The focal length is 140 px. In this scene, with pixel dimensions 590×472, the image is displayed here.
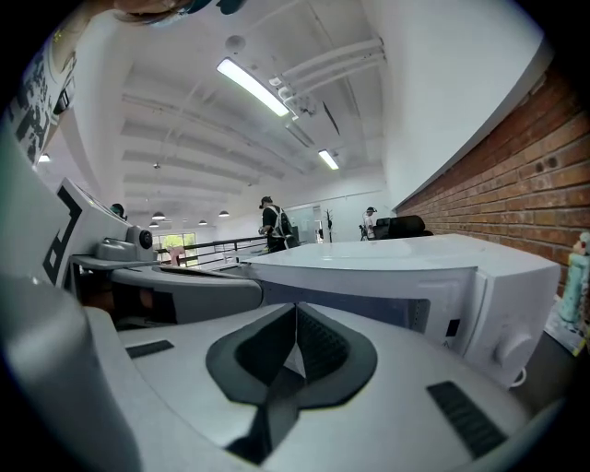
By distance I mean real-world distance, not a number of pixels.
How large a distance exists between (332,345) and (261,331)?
3.9 cm

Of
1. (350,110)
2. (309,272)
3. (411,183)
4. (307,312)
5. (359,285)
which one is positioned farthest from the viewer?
(350,110)

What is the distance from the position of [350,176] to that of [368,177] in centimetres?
59.0

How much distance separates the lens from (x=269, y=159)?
4190 mm

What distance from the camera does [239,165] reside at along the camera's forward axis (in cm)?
416.1

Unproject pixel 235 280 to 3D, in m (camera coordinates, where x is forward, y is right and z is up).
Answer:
(0.092, -0.044, -0.033)

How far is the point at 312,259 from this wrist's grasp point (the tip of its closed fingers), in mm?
117

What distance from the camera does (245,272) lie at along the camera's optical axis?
262 mm

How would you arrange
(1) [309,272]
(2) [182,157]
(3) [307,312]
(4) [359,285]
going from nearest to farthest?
(3) [307,312], (4) [359,285], (1) [309,272], (2) [182,157]

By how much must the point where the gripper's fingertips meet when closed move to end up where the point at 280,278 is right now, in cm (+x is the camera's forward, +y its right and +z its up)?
(10.4, -1.9, -1.7)

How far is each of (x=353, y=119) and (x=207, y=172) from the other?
4314 millimetres

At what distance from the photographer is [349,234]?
4518 millimetres

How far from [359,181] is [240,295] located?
5.033 m

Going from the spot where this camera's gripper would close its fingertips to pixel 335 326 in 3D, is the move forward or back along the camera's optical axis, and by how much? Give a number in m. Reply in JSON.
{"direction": "back", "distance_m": 0.042}

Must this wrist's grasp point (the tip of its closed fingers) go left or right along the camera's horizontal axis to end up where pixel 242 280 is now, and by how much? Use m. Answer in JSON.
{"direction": "left", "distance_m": 0.032}

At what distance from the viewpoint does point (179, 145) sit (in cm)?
235.0

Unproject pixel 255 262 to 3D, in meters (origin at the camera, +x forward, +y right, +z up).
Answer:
(0.246, -0.076, -0.052)

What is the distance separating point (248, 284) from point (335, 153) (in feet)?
12.861

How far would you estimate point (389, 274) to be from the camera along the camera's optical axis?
12.2cm

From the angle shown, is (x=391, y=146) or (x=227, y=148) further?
(x=227, y=148)

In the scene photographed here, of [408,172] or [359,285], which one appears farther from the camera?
[408,172]

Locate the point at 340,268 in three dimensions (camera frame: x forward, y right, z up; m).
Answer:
(0.153, 0.050, -0.040)

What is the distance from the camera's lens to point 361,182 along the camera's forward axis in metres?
4.223

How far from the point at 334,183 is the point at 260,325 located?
512.1 cm

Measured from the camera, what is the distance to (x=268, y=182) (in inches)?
218.30

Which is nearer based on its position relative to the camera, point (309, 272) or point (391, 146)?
point (309, 272)

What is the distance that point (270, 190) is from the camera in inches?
220.83
